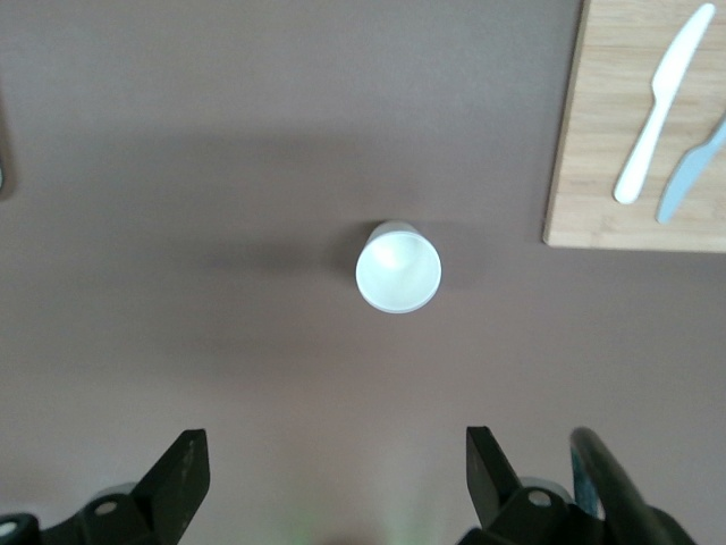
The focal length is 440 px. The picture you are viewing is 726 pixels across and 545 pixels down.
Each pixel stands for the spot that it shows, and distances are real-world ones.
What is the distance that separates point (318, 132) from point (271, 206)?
0.090m

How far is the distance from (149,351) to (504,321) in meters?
0.420

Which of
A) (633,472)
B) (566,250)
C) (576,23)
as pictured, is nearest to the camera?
(576,23)

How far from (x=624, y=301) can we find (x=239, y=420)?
18.96 inches

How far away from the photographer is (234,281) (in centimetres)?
48.9

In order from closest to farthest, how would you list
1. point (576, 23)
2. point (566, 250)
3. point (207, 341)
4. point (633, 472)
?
point (576, 23) → point (566, 250) → point (207, 341) → point (633, 472)

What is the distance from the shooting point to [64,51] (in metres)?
0.408

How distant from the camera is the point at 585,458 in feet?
0.349

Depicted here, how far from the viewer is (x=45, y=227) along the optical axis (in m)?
0.470

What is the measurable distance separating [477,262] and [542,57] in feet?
0.678

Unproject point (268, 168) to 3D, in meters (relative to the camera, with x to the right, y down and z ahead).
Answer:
(-0.098, -0.107, 0.444)

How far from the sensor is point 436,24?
395 mm

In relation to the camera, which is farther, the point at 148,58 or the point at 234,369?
the point at 234,369

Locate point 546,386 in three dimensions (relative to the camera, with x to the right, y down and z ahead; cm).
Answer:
(22.0, 13.6, 53.1)

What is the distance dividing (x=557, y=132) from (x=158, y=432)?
58.9 centimetres

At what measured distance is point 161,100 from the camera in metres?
0.422

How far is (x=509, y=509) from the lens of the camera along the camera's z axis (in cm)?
10.2

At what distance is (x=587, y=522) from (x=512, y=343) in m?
0.427

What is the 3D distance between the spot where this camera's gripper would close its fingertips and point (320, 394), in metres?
0.390

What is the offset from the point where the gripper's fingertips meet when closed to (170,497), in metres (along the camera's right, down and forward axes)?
(-0.043, 0.002, -0.043)

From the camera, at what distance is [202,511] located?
616mm

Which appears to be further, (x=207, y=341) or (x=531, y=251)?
(x=207, y=341)

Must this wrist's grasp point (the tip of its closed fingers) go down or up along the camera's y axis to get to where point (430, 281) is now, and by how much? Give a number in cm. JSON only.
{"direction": "up", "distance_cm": 5.4}

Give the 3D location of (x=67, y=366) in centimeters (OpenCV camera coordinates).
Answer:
(-36.5, 11.3, 53.3)

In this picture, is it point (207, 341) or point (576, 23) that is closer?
point (576, 23)

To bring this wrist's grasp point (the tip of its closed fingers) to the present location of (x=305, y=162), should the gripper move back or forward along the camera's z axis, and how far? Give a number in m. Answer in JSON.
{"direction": "forward", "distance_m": 0.278}

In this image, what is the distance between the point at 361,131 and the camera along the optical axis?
43.0 centimetres
